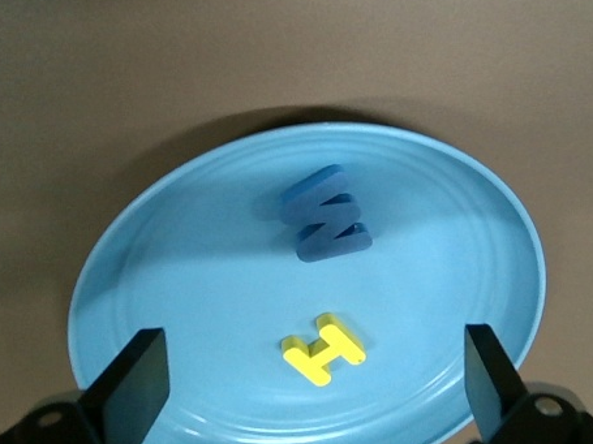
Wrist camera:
Estimate the distance from the fingertips to the round blue plastic plate at (198, 263).
Answer: 68 mm
